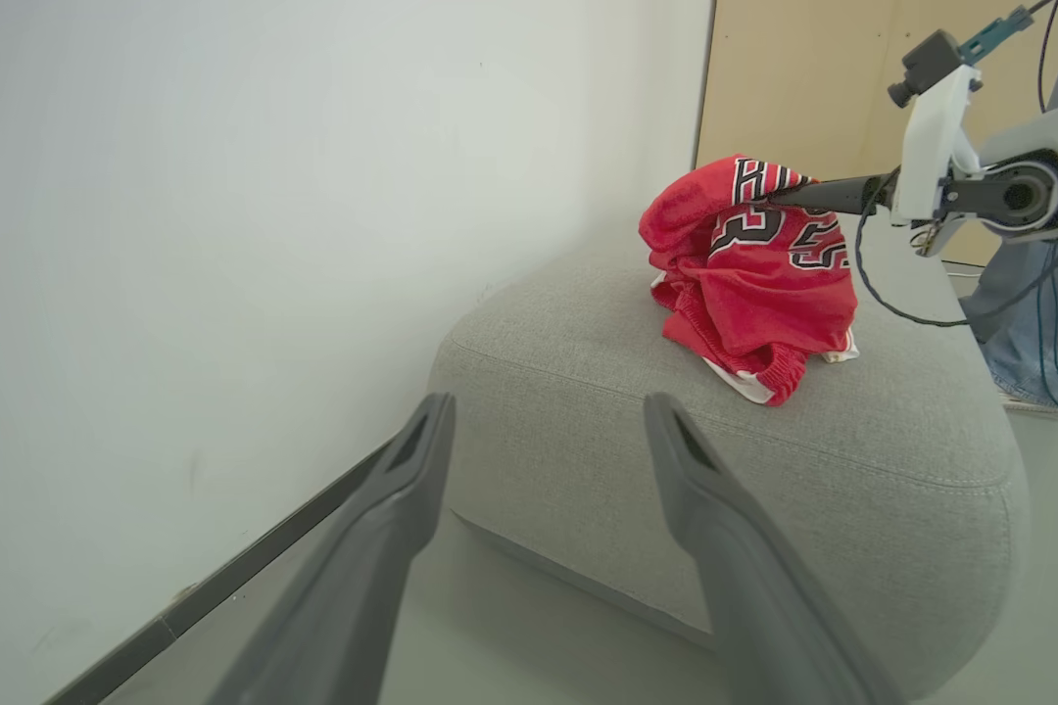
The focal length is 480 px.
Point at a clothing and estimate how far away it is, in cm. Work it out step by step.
Pixel: (755, 295)
Opposite edges: (717, 161), (786, 401)
Apparent size = sqrt((786 - 717)**2 + (401 - 161)**2) = 250 px
Real size ~ 20.4 cm
Depth = focal length * real size / apparent size = 480 * 20.4 / 250 = 39.2 cm
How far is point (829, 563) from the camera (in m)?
0.36
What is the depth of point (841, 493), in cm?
35.5
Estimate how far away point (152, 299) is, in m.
0.48
